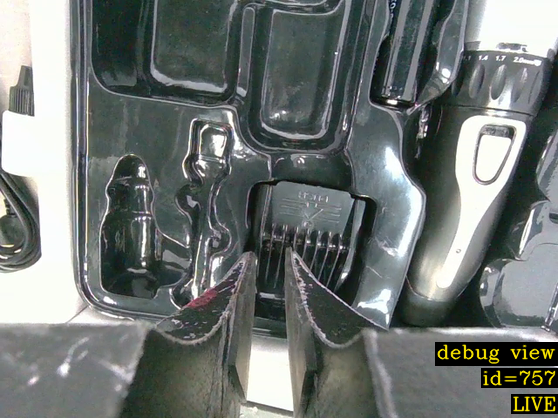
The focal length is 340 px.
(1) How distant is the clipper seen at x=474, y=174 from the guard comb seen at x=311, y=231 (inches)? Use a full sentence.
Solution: The real-world distance between the guard comb seen at x=311, y=231 and the clipper seen at x=474, y=174 is approximately 2.7 inches.
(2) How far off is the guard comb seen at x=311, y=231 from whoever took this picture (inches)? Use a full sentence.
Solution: The distance between the lens and the guard comb seen at x=311, y=231 is 5.8 inches.
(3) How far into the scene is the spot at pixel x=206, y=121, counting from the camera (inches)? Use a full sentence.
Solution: The spot at pixel x=206, y=121 sits 5.2 inches from the camera.
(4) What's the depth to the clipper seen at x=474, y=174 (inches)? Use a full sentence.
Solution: The distance between the lens and the clipper seen at x=474, y=174 is 5.3 inches.
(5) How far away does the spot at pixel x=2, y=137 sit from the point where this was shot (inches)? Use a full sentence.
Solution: The distance from the camera to the spot at pixel x=2, y=137 is 6.8 inches.
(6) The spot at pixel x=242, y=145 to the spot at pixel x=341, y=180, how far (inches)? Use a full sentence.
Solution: distance from the spot at pixel x=242, y=145 to the spot at pixel x=341, y=180 is roughly 1.7 inches
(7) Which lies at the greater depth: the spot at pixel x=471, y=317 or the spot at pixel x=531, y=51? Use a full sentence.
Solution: Looking at the spot at pixel x=471, y=317 and the spot at pixel x=531, y=51, the one further back is the spot at pixel x=471, y=317.
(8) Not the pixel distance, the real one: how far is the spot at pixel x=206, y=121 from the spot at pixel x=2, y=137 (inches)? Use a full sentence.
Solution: Going straight from the spot at pixel x=206, y=121 to the spot at pixel x=2, y=137 covers 4.7 inches.
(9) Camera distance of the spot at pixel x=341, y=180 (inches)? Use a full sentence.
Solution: The camera sees the spot at pixel x=341, y=180 at a depth of 5.5 inches.
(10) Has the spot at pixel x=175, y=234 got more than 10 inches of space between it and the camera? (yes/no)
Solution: no
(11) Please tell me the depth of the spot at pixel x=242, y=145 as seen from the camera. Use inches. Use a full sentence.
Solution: Seen from the camera, the spot at pixel x=242, y=145 lies at a depth of 5.2 inches.
